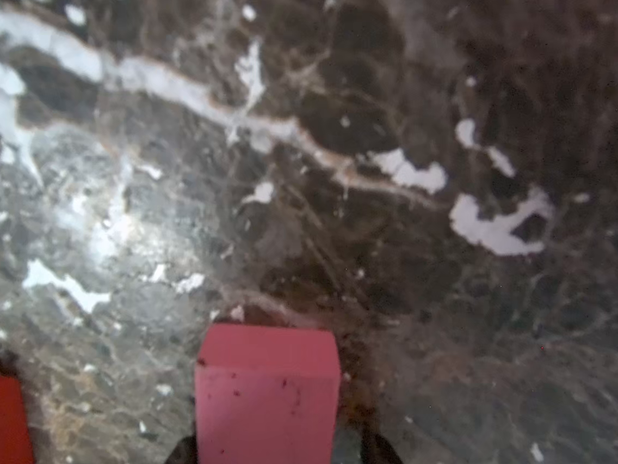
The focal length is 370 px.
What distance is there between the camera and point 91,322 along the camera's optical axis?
82 millimetres

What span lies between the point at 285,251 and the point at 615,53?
6.8 centimetres

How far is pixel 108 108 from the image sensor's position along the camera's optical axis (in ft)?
0.23

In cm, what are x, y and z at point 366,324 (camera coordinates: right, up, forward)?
(1.3, -2.0, 8.5)

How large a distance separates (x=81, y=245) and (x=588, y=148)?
0.343 ft

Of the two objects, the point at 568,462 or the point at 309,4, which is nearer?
the point at 309,4

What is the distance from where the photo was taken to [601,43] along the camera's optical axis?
70mm

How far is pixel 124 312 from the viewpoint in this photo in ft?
0.27

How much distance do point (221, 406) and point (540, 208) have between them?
0.07 m

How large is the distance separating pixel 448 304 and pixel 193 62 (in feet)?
0.23

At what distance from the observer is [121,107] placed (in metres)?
0.07

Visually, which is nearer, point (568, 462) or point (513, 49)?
point (513, 49)

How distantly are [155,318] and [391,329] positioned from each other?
5.5 centimetres

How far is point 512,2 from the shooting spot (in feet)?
0.22

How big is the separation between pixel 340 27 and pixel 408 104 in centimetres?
1.8

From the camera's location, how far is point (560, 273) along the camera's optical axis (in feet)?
0.27

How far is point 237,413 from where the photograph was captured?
2.86 inches

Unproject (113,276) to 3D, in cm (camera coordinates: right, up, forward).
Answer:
(-4.4, -0.9, 7.9)

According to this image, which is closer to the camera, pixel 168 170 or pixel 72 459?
pixel 168 170

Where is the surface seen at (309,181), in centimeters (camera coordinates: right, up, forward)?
(0.0, 0.9, 7.5)

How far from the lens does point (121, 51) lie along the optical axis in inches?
2.59
